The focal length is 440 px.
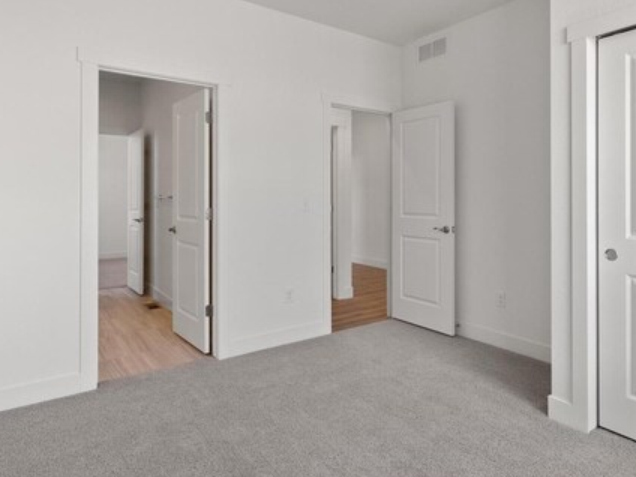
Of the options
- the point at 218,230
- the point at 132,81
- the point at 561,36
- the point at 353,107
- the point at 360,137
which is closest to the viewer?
the point at 561,36

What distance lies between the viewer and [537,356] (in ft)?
10.5

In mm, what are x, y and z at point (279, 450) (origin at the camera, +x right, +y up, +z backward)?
(-165, -990, -2168)

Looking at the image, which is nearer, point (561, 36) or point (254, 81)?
point (561, 36)

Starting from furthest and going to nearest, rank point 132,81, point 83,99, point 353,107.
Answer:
point 132,81
point 353,107
point 83,99

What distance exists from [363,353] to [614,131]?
230cm

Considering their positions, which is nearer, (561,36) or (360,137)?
(561,36)

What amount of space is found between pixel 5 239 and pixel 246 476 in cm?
192

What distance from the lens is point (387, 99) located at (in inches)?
168

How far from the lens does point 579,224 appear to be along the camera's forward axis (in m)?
2.16

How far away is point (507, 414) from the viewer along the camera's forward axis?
7.86 feet

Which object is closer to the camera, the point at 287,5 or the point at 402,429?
the point at 402,429

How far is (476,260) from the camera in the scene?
370 cm

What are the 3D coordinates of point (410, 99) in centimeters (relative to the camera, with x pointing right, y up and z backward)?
(92, 137, -425)

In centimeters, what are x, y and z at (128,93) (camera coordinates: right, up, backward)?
(-239, 186, -587)

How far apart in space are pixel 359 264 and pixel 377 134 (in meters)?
2.31

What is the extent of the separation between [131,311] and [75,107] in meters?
2.71

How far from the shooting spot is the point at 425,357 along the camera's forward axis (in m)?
3.32

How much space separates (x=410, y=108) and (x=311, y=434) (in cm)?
302

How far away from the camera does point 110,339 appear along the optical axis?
4.03 m

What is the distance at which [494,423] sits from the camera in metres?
2.31

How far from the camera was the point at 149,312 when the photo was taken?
4922mm

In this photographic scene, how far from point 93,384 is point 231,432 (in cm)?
114
